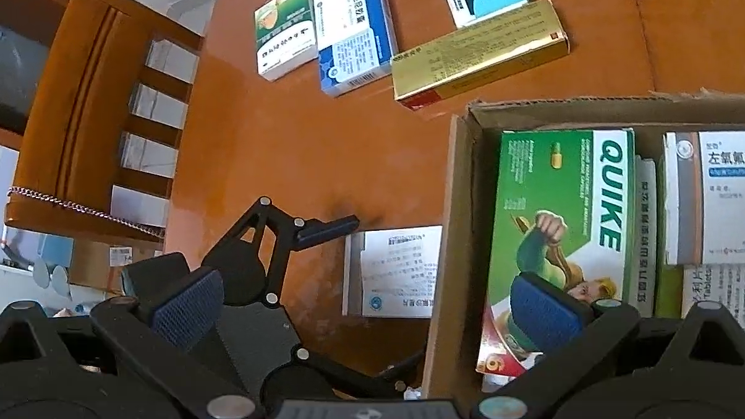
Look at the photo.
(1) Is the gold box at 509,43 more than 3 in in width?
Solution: no
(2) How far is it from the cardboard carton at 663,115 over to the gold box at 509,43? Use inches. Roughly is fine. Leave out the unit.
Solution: 6
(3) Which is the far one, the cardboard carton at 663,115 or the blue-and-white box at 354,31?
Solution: blue-and-white box
